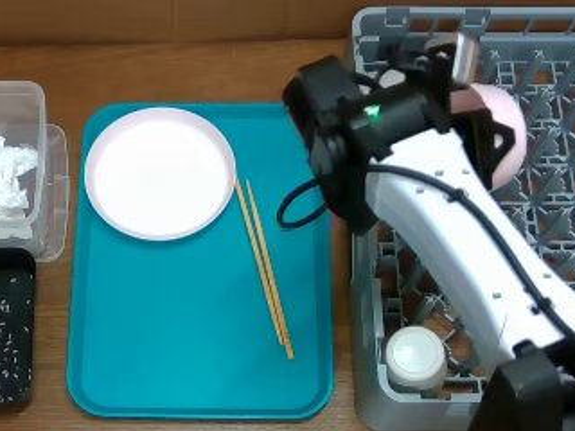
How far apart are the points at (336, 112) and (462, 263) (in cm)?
15.0
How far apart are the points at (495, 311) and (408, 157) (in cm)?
12.8
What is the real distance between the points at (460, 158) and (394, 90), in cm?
7.7
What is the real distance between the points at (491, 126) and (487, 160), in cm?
6.8
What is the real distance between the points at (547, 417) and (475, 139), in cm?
28.3
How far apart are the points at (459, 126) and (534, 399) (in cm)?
29.9
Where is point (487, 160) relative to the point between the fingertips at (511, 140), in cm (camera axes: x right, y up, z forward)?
-2.7, -2.1, -1.6
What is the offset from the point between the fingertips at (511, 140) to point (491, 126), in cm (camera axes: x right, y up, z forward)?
-4.7, -0.6, -7.9
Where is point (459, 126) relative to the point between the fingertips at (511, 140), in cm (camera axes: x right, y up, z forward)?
-7.3, -0.5, -7.8
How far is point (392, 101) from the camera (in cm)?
58.6
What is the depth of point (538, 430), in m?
0.477
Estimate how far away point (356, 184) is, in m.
0.604
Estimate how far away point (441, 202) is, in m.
0.540
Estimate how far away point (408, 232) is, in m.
0.572
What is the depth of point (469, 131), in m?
0.671
